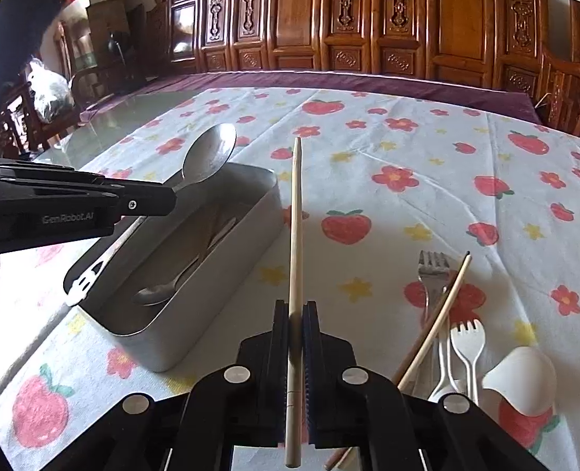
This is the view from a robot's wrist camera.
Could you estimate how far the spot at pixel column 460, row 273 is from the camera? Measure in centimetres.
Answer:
23.3 cm
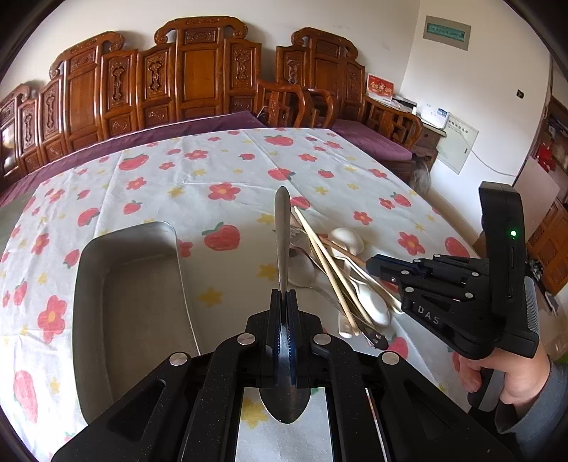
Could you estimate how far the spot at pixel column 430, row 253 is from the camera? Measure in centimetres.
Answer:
32.1 cm
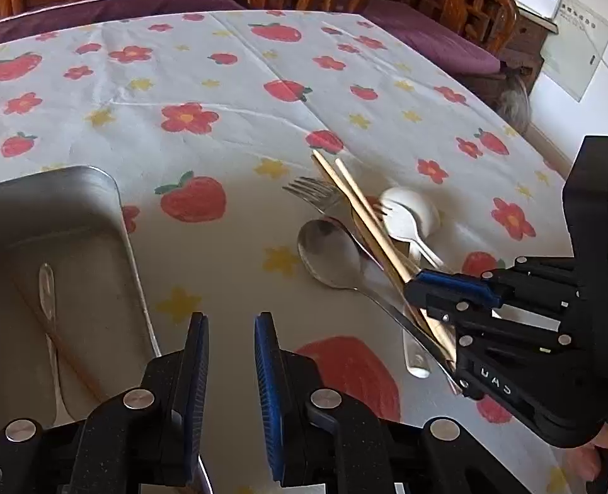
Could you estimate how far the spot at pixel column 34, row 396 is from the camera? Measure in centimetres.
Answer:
15.7 cm
